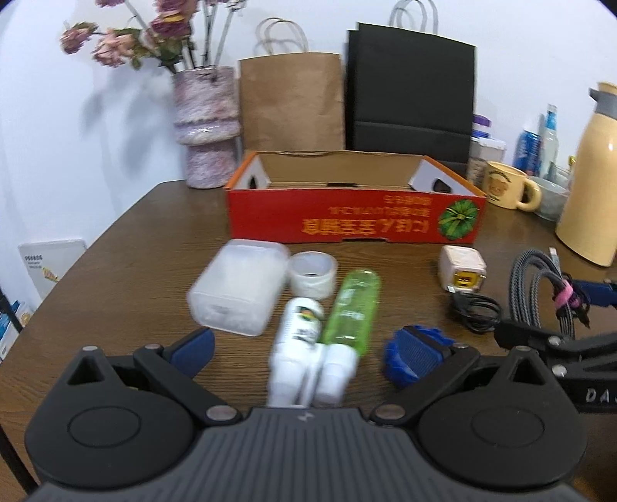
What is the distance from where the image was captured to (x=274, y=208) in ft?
1.053

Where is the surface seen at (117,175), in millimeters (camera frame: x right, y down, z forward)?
(-497, -217, 613)

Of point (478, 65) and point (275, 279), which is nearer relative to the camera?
point (275, 279)

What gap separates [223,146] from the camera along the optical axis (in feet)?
1.688

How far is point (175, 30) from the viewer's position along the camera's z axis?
0.311 m

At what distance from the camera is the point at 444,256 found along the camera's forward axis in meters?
0.278

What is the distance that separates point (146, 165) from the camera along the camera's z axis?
0.608m

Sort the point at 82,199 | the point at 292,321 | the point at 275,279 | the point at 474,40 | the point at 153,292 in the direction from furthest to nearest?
the point at 82,199 → the point at 474,40 → the point at 153,292 → the point at 275,279 → the point at 292,321

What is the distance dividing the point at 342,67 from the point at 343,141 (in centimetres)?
16.9

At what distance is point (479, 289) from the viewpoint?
26.0 cm

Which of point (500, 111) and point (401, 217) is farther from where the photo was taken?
point (500, 111)

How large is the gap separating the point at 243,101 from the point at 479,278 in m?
0.526

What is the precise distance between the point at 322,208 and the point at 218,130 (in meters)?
0.296

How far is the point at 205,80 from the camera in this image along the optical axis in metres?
0.415

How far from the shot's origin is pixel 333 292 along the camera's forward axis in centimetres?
27.1

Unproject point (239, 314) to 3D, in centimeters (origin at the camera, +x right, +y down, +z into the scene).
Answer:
(-5.2, 4.3, 21.3)

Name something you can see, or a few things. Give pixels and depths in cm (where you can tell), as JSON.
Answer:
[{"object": "white spray bottle", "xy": [299, 332], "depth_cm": 19.1}, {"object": "thin black cable", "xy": [474, 313]}, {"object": "tape roll", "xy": [312, 274]}]

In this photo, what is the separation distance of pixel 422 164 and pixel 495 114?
336 mm
